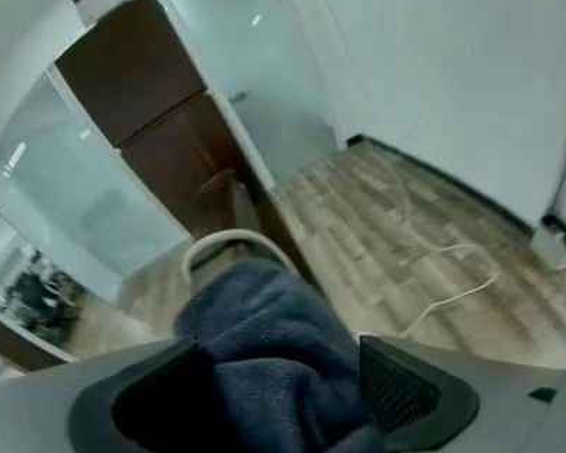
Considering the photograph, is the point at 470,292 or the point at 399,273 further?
the point at 399,273

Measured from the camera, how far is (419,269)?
1049mm

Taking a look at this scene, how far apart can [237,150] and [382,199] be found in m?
1.501

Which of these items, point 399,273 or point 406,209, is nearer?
point 399,273

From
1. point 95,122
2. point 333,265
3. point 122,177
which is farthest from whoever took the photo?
point 122,177

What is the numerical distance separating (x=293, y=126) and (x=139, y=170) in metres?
2.158

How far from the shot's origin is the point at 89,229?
198.5 cm

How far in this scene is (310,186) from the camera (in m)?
2.118

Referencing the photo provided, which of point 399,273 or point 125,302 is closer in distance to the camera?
point 399,273

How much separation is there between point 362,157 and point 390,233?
1.099 metres

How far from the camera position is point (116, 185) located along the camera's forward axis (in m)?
1.870

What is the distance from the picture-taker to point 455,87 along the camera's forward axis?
0.887 metres

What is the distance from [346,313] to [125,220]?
237.8 centimetres

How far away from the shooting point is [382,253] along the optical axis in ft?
4.034

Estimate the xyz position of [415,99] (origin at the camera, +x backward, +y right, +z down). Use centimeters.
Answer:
(-124.3, 91.3, -89.0)

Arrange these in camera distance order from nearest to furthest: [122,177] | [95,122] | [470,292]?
[95,122] → [470,292] → [122,177]

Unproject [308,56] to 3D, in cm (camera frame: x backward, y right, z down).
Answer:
(-181.2, 24.5, -167.8)

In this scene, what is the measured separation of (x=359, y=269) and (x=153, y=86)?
1.258 metres

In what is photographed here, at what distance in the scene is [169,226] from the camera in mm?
2280

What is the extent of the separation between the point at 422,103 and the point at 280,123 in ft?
4.391

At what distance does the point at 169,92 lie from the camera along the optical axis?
230 mm

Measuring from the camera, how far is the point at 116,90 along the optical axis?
20.2 cm

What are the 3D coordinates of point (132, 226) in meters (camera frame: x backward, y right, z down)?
(-2.138, -1.694, -0.011)
